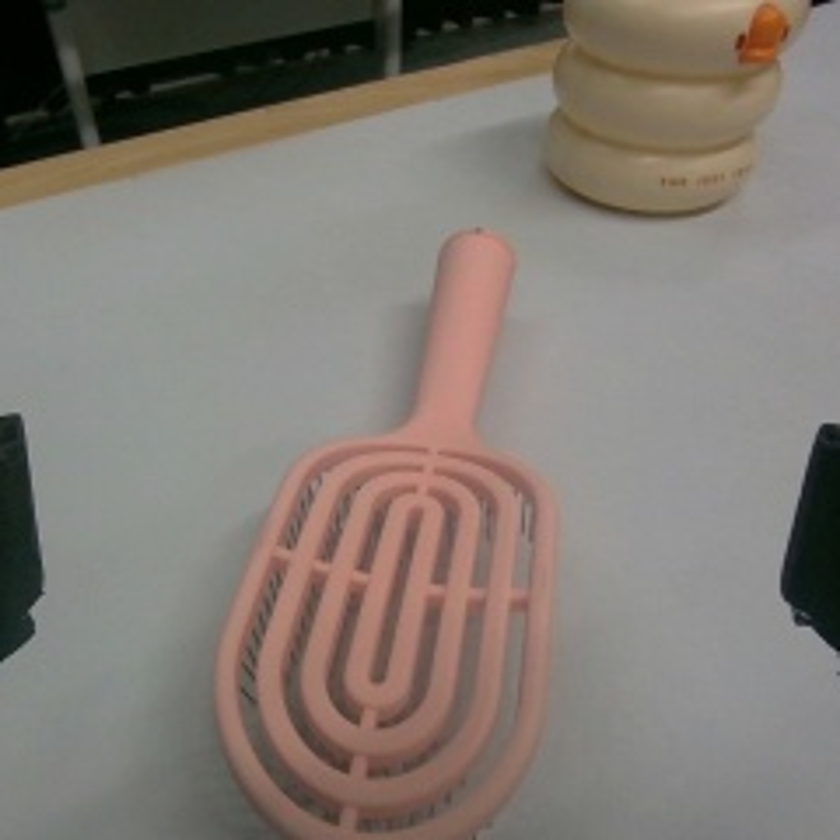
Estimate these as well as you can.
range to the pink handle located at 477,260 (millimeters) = 283
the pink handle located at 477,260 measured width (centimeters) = 2.2
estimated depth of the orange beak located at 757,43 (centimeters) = 30.8
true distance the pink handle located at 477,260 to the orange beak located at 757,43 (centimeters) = 15.4
